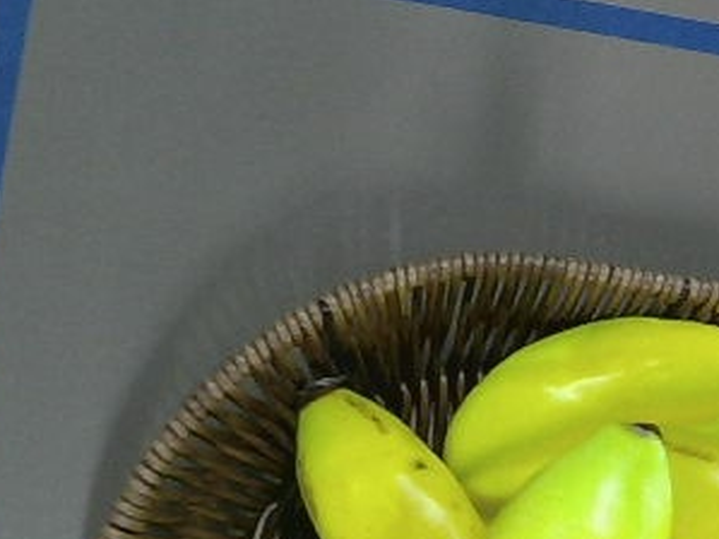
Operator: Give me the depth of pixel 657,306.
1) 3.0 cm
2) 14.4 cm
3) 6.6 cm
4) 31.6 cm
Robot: 4)
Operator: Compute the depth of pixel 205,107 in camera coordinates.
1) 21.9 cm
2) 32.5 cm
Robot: 2)
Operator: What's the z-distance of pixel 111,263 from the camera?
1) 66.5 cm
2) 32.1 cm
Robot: 2)
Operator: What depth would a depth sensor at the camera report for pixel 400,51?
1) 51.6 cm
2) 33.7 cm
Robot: 2)
